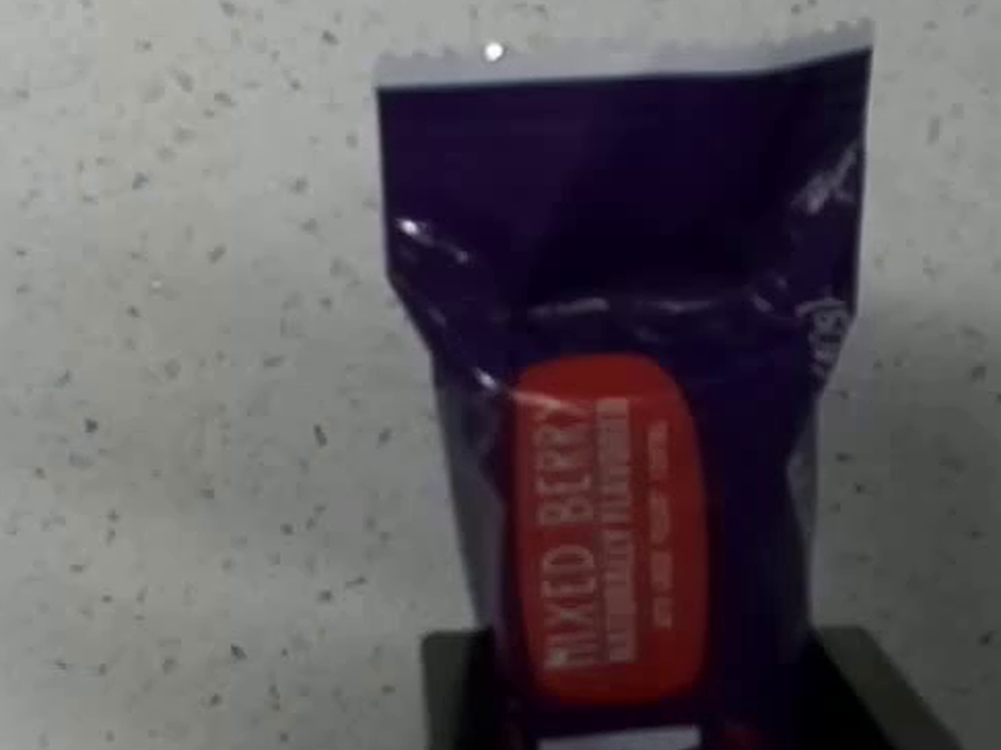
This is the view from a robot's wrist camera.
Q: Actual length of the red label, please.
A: Along its longest axis, the red label measures 35 mm.
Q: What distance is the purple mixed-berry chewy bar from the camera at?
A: From where the picture was taken, the purple mixed-berry chewy bar is about 143 mm away.
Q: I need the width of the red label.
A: A gripper closing on the red label needs an opening of about 19 mm.
